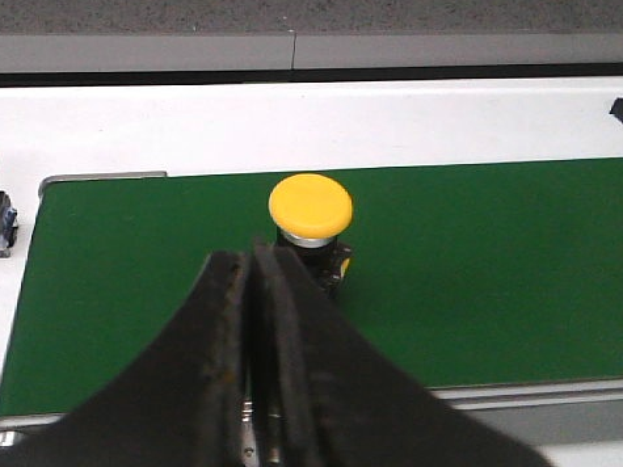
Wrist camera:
(1) Which is horizontally closer to the image's left edge, the green conveyor belt at <517, 272> or the yellow button at <311, 206>?
Solution: the yellow button
(2) Suppose the green conveyor belt at <517, 272> gets towed away from the yellow button at <311, 206>. Which side of the green conveyor belt at <517, 272> is at the front, right or left?
Solution: right
